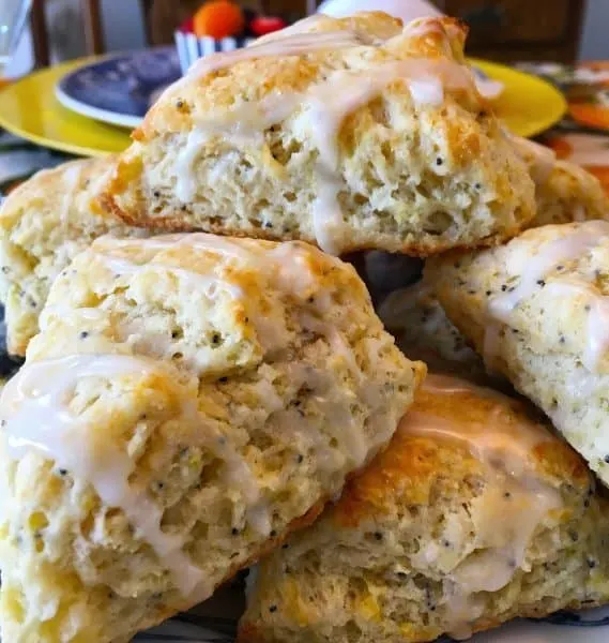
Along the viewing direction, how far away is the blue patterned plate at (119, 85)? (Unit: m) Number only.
0.930

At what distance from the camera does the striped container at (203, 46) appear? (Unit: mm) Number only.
954

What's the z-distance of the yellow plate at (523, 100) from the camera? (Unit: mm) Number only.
925

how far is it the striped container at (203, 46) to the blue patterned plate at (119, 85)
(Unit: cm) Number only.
6.9

